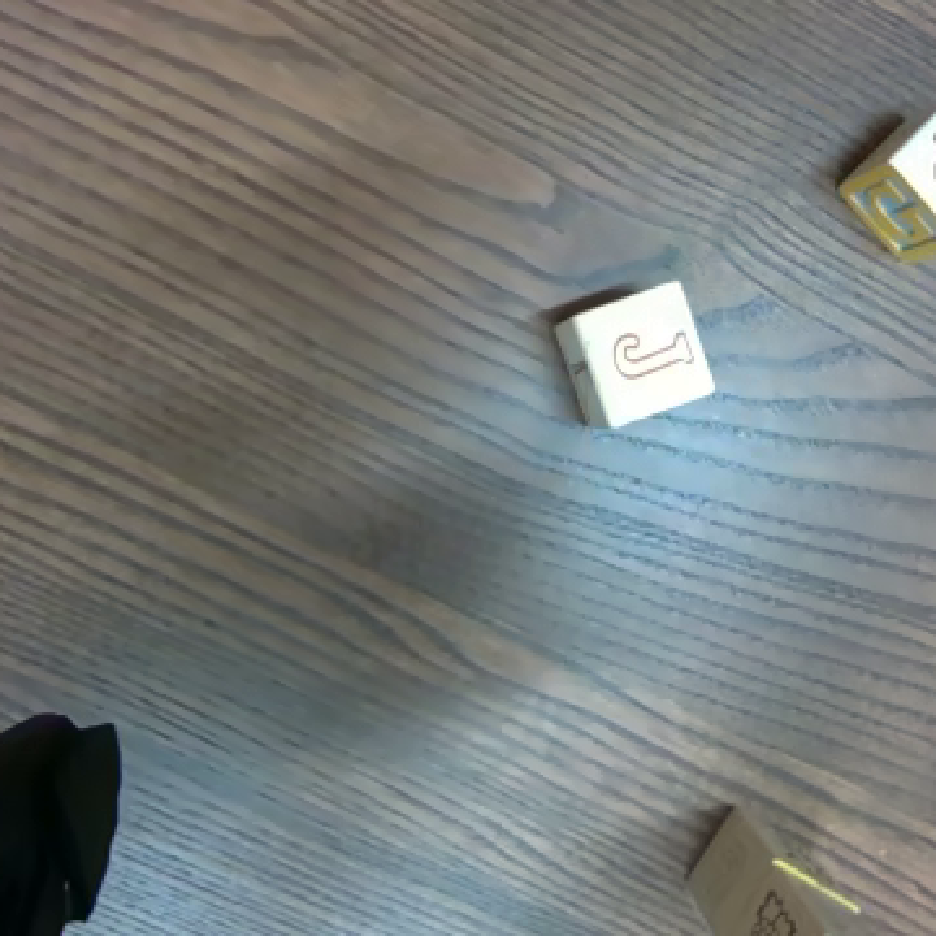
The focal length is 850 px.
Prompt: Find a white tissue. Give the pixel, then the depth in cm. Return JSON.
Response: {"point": null, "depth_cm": null}

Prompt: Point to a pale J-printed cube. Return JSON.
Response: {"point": [633, 357]}

